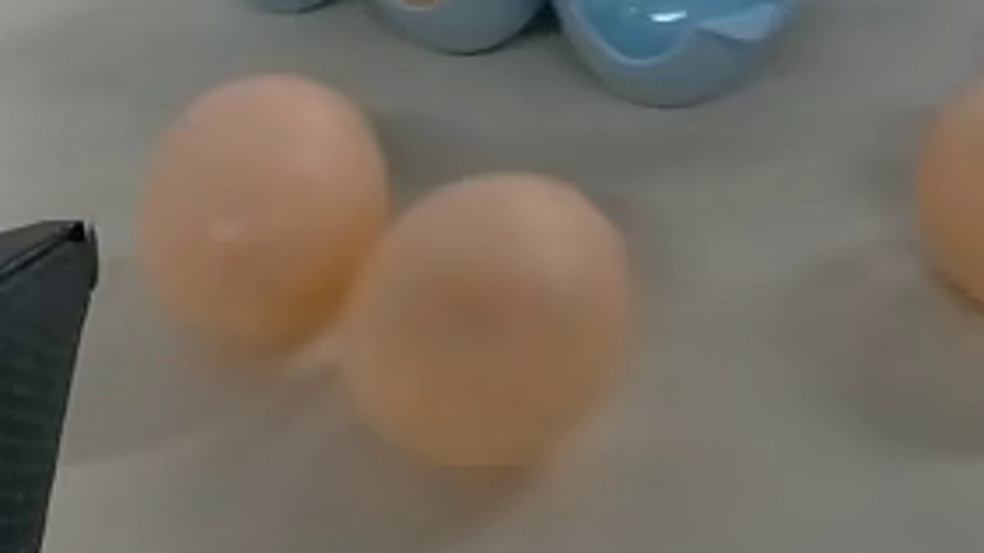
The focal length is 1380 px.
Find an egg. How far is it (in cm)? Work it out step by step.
Pixel: (488, 323)
Opposite edges: (486, 176), (486, 470)
Apparent span = 470 - 176 = 294 px
Actual span ≈ 4.1 cm
Distance from the camera = focal length × actual span / apparent span = 1380 × 4.1 / 294 = 19.2 cm
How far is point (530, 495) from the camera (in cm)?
19.5
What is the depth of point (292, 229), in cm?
20.5
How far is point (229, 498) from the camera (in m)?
0.198
